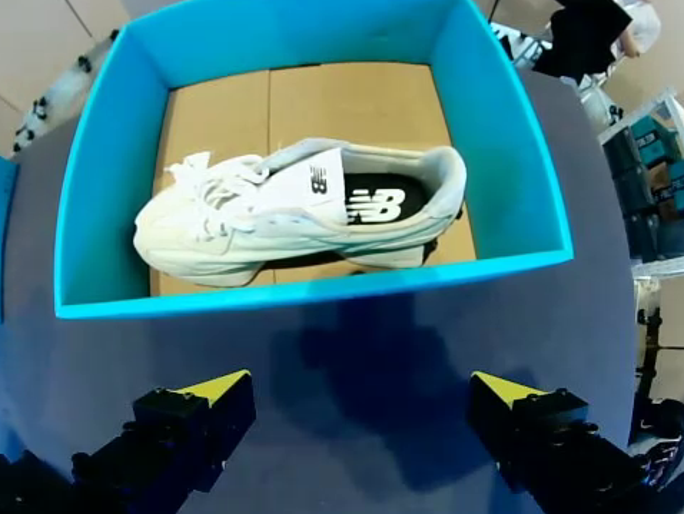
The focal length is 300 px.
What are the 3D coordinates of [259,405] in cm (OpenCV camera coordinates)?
(-8.5, 14.8, 26.9)

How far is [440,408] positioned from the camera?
27.5 cm

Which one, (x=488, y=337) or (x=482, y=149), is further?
(x=488, y=337)

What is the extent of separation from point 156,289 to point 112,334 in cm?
9.2

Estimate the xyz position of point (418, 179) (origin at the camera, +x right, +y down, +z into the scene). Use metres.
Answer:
(0.066, -0.068, 0.251)

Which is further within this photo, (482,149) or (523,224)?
(482,149)

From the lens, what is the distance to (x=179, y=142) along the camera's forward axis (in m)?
0.31

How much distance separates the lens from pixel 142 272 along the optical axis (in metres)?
0.27

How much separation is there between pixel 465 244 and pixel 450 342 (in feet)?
0.35

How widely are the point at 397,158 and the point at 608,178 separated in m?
0.42

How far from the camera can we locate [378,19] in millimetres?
259

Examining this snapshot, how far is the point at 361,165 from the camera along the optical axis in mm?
237

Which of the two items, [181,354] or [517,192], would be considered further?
[181,354]

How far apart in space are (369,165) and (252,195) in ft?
0.32

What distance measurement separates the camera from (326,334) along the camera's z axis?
0.28 metres

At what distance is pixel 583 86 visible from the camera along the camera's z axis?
41.24 inches

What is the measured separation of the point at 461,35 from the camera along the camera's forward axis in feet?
0.79

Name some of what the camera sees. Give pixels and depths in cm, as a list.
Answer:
- white shoe (299, 209): 17.5 cm
